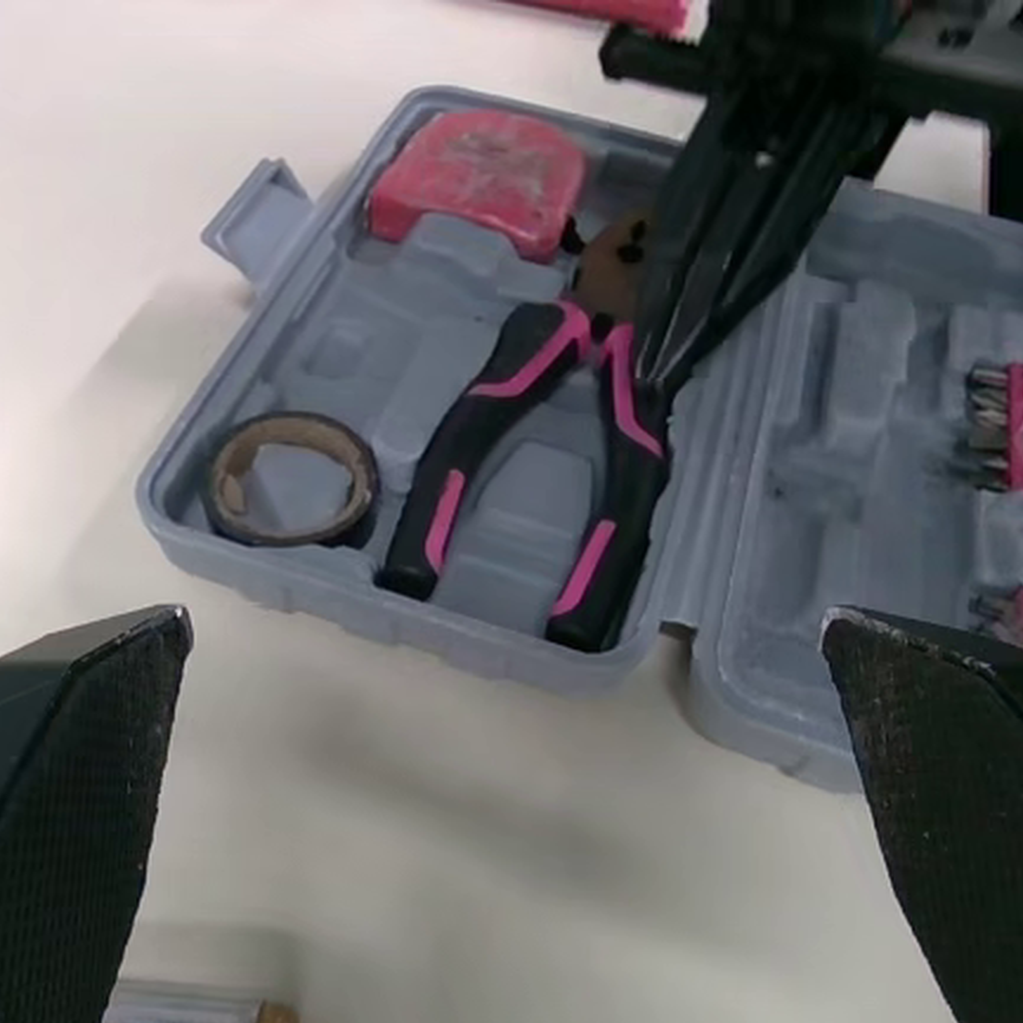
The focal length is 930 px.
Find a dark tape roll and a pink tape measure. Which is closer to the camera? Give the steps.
Dark tape roll: at (244, 480), depth ≈ 22.6 cm
Pink tape measure: at (480, 178), depth ≈ 27.9 cm
Comparison: 22.6 < 27.9
Closer to the camera: dark tape roll
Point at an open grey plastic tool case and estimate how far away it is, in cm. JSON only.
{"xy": [353, 594], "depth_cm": 20.0}
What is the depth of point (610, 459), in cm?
22.3
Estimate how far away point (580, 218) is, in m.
0.292
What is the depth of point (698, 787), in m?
0.195
